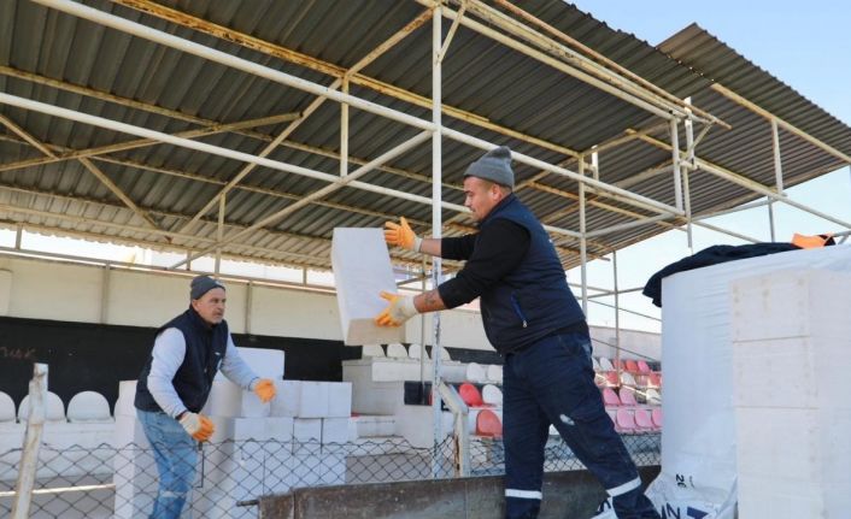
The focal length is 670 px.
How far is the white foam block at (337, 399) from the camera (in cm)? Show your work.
Endpoints: (339, 381), (339, 418)
Physical size ≈ 27.8 cm
Apparent size = 418 − 381 = 37 px
Depth = focal length × physical size ÷ apparent size = 670 × 27.8 ÷ 37 = 503.4 cm
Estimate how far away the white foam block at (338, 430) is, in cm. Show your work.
Endpoints: (321, 432), (352, 432)
Physical size ≈ 23.2 cm
Apparent size = 352 − 321 = 31 px
Depth = focal length × physical size ÷ apparent size = 670 × 23.2 ÷ 31 = 501.4 cm
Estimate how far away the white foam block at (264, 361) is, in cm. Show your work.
Endpoints: (237, 350), (284, 353)
Physical size ≈ 37.9 cm
Apparent size = √((284 − 237)² + (353 − 350)²) = 47 px
Depth = focal length × physical size ÷ apparent size = 670 × 37.9 ÷ 47 = 540.3 cm
